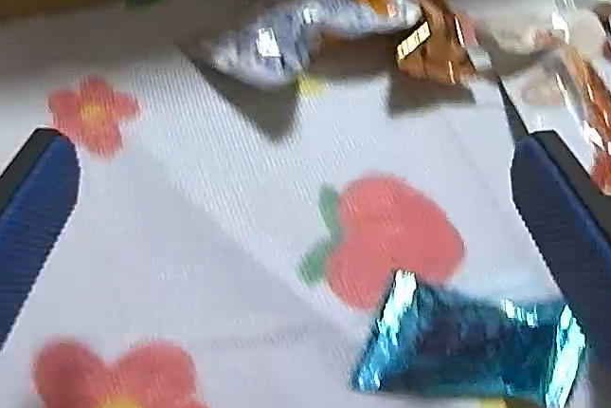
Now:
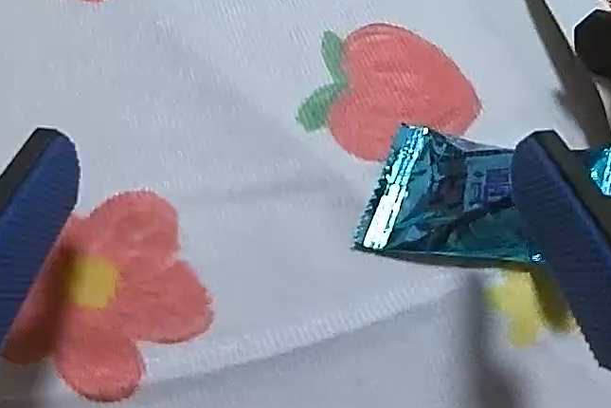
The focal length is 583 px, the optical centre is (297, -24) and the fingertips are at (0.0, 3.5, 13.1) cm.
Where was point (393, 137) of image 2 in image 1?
[384, 287]
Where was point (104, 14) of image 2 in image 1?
[115, 168]
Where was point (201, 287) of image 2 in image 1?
out of view
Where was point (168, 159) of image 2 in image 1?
[180, 309]
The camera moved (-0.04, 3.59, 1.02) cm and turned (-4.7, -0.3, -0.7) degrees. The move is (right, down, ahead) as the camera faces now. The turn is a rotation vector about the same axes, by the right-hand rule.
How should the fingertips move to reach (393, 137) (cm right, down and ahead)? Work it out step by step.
In image 1: (384, 287)
Lens distortion: too large to triangulate
Depth by eye: about 15.0 cm
Right of the camera: about 2.6 cm
Down from the camera: about 4.3 cm
From the fingertips = (right, down, depth) - fingertips = (2.6, 4.3, 15.0) - (0.0, 3.5, 13.1) = (2.6, 0.8, 1.9) cm
Would closing now pinch that exact spot? no
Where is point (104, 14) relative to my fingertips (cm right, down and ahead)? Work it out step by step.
In image 1: (115, 168)
Lens distortion: too large to triangulate
Depth by eye: about 17.3 cm
Right of the camera: about -6.0 cm
Down from the camera: about 1.2 cm
From the fingertips = (right, down, depth) - fingertips = (-6.0, 1.2, 17.3) - (0.0, 3.5, 13.1) = (-6.0, -2.3, 4.2) cm
Would closing now pinch that exact spot? no
